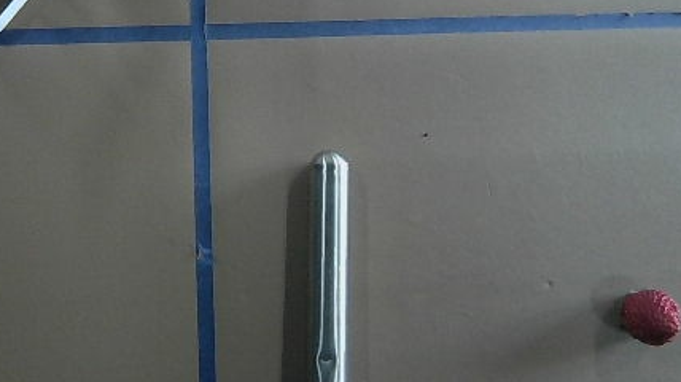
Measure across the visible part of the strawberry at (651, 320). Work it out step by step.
True size ≈ 3.1 cm
Endpoints: (651, 290), (651, 346)
Size in pixels = 346 - 290 = 56 px
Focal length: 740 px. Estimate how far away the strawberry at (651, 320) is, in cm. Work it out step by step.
Depth = focal length · true size / size in pixels = 740 · 3.1 / 56 = 41.0 cm
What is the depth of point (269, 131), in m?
0.446
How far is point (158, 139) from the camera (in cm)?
44.4
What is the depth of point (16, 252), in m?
0.437
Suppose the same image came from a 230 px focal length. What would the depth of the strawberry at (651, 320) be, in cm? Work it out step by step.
Depth = focal length · true size / size in pixels = 230 · 3.1 / 56 = 12.7 cm
